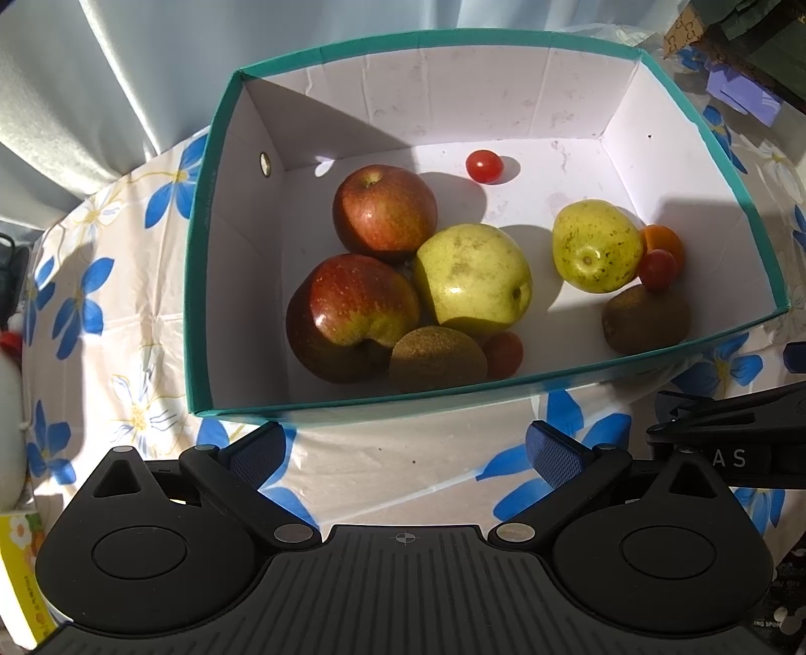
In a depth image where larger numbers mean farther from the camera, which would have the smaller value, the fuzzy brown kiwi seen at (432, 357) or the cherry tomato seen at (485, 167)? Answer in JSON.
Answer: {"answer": "the fuzzy brown kiwi"}
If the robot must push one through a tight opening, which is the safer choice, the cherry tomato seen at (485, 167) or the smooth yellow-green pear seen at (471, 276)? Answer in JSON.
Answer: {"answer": "the cherry tomato"}
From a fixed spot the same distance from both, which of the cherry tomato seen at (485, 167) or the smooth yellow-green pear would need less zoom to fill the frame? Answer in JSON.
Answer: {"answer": "the smooth yellow-green pear"}
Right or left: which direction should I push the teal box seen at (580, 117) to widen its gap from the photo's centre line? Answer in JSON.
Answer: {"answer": "right"}
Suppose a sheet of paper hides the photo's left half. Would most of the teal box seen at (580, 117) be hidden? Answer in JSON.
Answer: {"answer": "no"}
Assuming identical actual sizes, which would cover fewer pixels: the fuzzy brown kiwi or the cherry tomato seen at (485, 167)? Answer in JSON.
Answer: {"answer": "the cherry tomato"}
